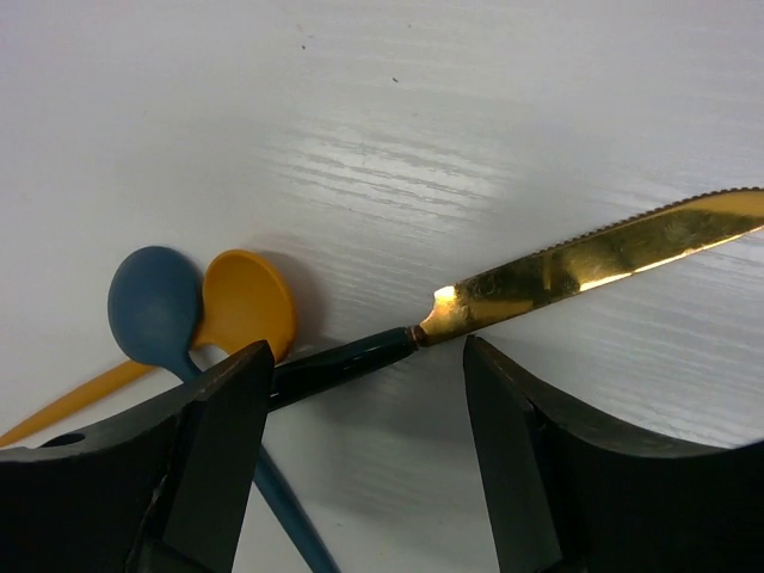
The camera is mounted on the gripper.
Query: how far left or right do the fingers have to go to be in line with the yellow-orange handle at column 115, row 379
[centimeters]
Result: left by 10.0 cm
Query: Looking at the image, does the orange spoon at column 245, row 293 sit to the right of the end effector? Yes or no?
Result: no
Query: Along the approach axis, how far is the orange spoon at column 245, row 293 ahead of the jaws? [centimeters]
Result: 2.1 cm
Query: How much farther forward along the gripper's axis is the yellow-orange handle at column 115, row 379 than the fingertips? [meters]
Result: 0.010 m
